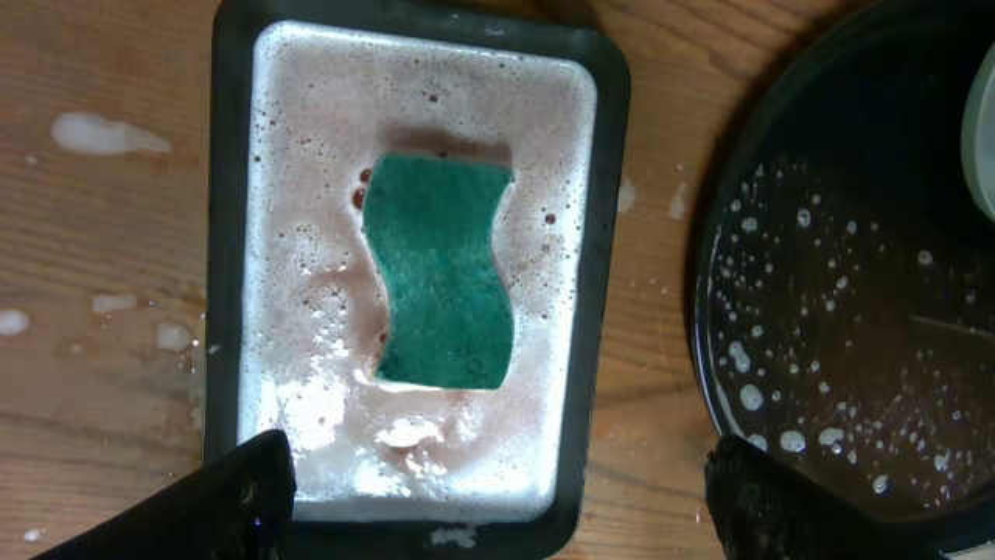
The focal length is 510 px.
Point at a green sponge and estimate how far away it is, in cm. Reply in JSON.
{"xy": [432, 196], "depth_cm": 24.3}
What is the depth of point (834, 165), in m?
0.30
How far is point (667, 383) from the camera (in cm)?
30.9
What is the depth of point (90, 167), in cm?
24.4
